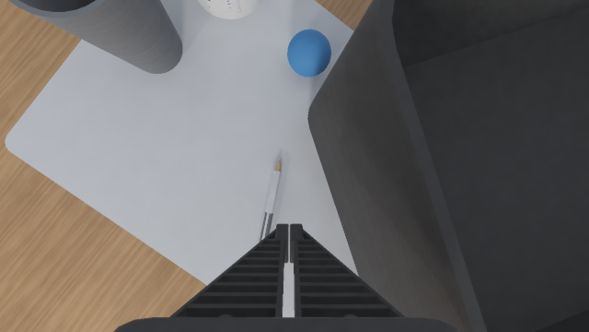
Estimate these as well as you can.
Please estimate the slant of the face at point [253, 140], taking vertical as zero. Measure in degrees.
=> 90 degrees
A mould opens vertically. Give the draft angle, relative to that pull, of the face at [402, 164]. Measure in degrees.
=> 0 degrees
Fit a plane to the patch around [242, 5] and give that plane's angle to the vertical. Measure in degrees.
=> 4 degrees
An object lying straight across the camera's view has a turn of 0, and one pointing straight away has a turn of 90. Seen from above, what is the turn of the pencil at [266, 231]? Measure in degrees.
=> 78 degrees
